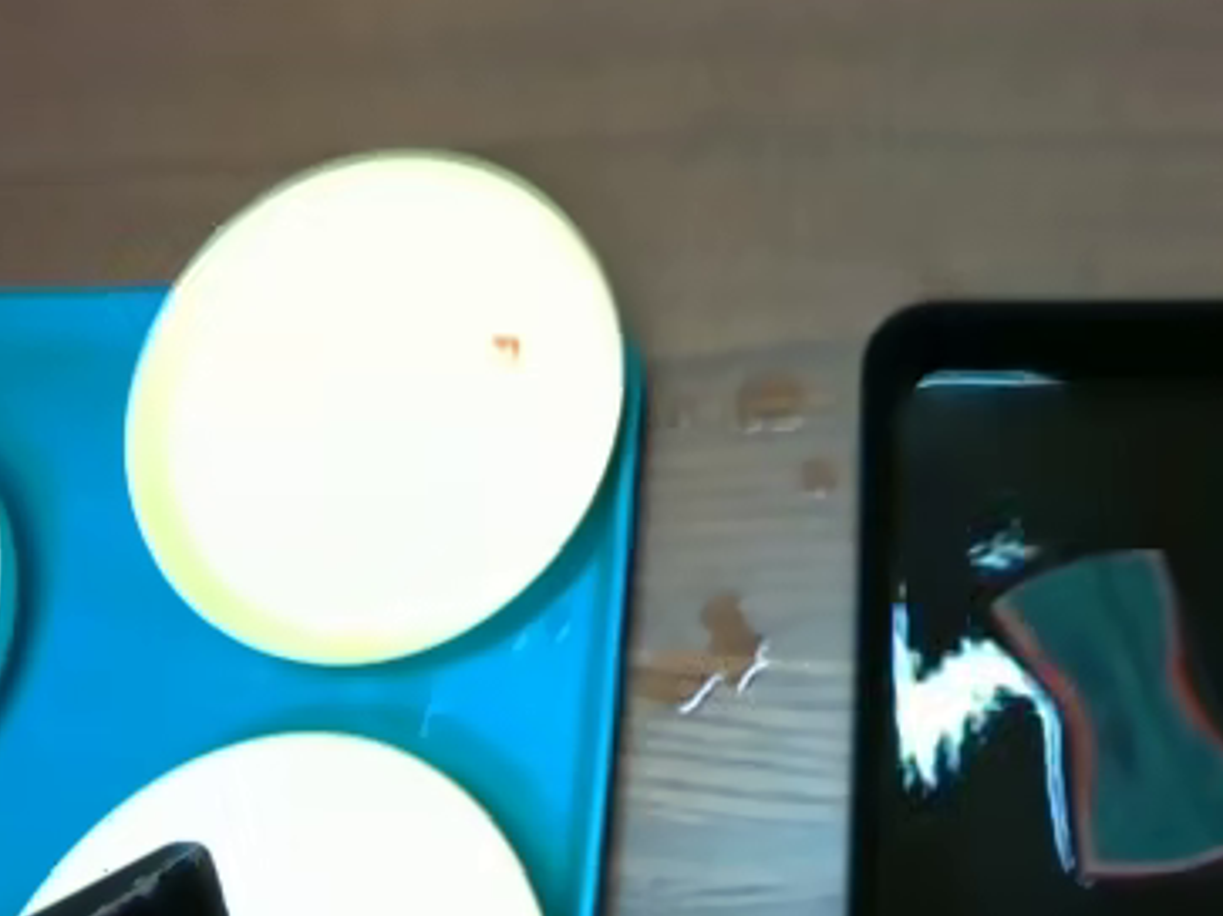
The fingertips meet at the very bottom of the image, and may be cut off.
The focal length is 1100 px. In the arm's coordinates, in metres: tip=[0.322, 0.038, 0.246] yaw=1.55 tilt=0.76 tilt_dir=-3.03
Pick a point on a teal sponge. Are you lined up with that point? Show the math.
Teal sponge: at (1126, 712)
Going straight down, the gripper lands at: (850, 878)
Gap right in the image ≈ 0.079 m
Gap up in the image ≈ 0.046 m
Image right, in the arm's axes = (cos(yaw), sin(yaw)) = (cos(1.55), sin(1.55)) = (0.021, 1.000)
Image up, in the arm's axes = (-sin(yaw), cos(yaw)) = (-1.000, 0.021)
Move = gap right × image right + gap up × image up = 0.079 × (0.021, 1.000) + 0.046 × (-1.000, 0.021) = (-0.044, 0.080) m
New position = tip + move = (0.322, 0.038) + (-0.044, 0.080) = (0.278, 0.118) m
Length of the move = √((-0.044)² + 0.080²) = 0.091 m
Lined up (within 0.02 m)? 0.091 ≥ 0.02, so no
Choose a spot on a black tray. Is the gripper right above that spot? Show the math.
Black tray: at (958, 880)
Going straight down, the gripper lands at: (850, 878)
Gap right in the image ≈ 0.031 m
Gap up in the image ≈ 0.000 m
Image right, in the arm's axes = (cos(yaw), sin(yaw)) = (cos(1.55), sin(1.55)) = (0.021, 1.000)
Image up, in the arm's axes = (-sin(yaw), cos(yaw)) = (-1.000, 0.021)
Move = gap right × image right + gap up × image up = 0.031 × (0.021, 1.000) + 0.000 × (-1.000, 0.021) = (0.001, 0.031) m
New position = tip + move = (0.322, 0.038) + (0.001, 0.031) = (0.323, 0.069) m
Length of the move = √(0.001² + 0.031²) = 0.031 m
Lined up (within 0.02 m)? 0.031 ≥ 0.02, so no
